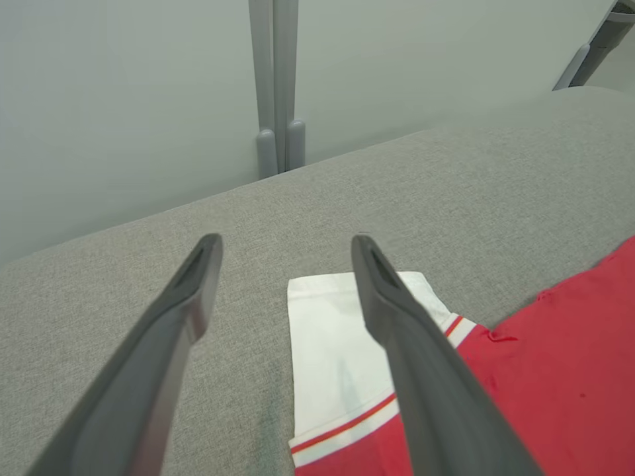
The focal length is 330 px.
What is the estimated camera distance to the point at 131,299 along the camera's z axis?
26.6cm

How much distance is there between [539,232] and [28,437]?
0.467 meters

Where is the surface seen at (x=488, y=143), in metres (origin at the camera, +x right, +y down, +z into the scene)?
(0.219, -0.122, 0.431)

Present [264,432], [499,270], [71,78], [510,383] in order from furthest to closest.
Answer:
1. [71,78]
2. [499,270]
3. [510,383]
4. [264,432]

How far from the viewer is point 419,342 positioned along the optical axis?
0.239ft

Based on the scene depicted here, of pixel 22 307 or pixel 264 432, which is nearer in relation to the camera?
pixel 264 432

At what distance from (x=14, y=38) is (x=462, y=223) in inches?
21.73

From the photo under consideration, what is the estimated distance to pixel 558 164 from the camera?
406 mm

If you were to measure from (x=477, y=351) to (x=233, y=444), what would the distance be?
187 mm

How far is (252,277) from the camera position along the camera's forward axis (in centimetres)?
28.5

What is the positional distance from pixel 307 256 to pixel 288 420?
0.135 m

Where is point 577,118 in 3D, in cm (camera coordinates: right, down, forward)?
(37.5, -17.4, 48.8)

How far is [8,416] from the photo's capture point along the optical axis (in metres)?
0.207

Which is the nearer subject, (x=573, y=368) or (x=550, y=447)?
(x=550, y=447)

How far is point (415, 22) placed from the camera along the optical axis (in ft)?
1.997

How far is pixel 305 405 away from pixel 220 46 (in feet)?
1.598

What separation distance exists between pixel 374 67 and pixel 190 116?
1.235 feet

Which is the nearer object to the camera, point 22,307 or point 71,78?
point 22,307

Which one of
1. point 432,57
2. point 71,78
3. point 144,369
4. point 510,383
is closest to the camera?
point 144,369

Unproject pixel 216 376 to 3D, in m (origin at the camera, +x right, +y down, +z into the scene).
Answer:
(-0.074, 0.103, 0.234)

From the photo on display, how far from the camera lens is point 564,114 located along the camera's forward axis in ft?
1.617

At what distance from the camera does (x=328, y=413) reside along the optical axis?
227 millimetres

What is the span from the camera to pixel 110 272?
283 millimetres
